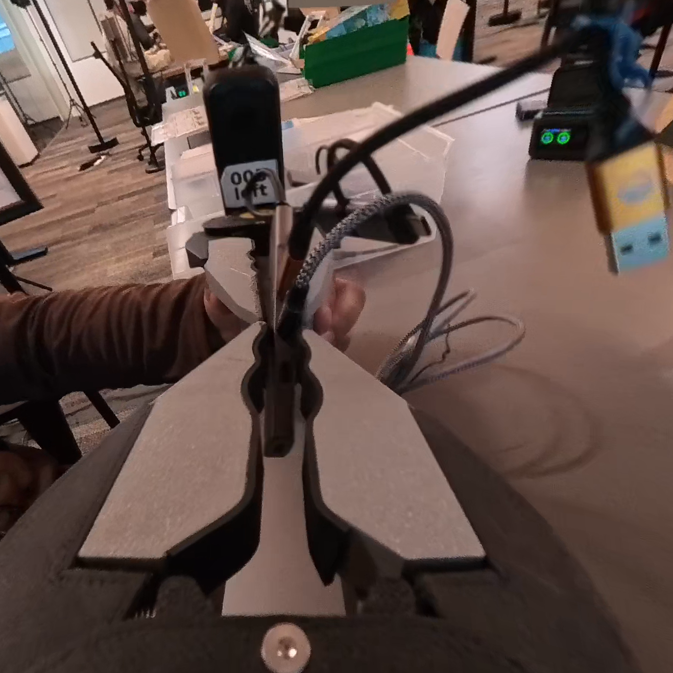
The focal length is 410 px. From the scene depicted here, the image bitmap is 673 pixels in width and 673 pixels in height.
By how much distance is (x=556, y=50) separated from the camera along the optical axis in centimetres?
10.7

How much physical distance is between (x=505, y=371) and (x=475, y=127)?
559 millimetres

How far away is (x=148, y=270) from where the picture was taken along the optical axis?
2209 millimetres

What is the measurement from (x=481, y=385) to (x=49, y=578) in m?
0.300

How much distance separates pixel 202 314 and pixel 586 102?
55.7cm

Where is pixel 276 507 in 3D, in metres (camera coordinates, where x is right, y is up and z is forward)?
(-0.041, -0.112, 0.257)

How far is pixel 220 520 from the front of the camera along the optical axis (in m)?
0.064

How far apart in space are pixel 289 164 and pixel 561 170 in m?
0.349

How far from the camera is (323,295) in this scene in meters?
0.206

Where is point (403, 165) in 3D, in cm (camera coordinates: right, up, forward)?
(5.6, 15.6, 40.8)

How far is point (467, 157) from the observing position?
65.4cm

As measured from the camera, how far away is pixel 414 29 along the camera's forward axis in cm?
423.5

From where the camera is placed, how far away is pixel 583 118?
553 mm

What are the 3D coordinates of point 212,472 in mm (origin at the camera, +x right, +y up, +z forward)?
(-24, -26, 74)

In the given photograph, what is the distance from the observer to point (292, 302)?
5.32 inches

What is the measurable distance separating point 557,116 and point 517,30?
583.4 cm

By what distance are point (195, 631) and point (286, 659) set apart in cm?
1.2

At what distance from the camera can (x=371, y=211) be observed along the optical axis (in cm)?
13.6
